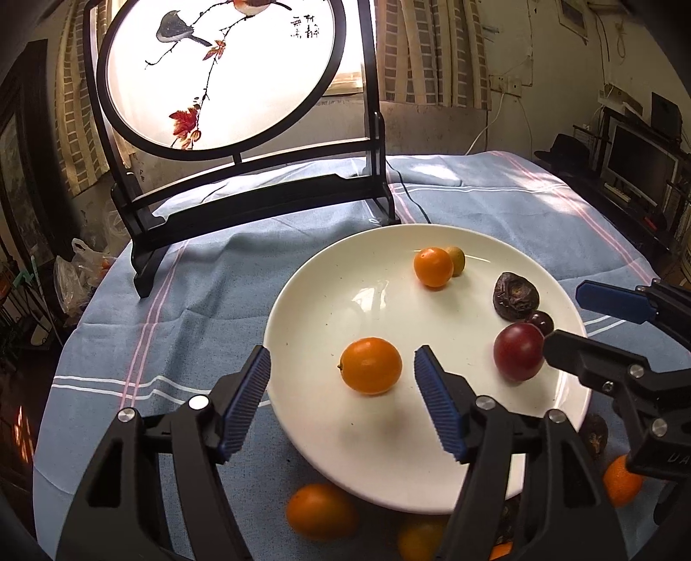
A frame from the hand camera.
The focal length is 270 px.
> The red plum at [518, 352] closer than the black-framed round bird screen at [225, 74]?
yes
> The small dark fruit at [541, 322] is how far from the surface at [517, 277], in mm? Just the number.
52
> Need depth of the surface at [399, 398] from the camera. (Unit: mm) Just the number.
165
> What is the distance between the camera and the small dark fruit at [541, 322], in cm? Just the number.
16.2
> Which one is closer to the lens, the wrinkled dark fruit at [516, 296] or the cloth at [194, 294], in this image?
wrinkled dark fruit
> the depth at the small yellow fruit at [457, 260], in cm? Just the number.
23.4
